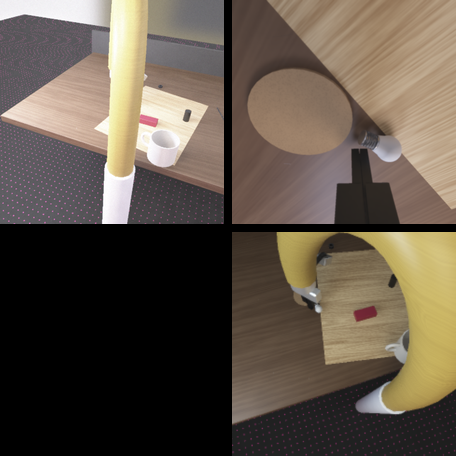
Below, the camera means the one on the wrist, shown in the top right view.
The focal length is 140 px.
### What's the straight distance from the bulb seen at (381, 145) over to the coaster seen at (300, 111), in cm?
7.3

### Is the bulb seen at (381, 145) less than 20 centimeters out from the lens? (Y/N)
Y

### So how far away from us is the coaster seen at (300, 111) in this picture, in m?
0.120

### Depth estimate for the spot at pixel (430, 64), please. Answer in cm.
10.2

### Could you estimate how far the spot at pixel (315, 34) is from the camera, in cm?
9.4

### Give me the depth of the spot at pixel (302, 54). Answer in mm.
101

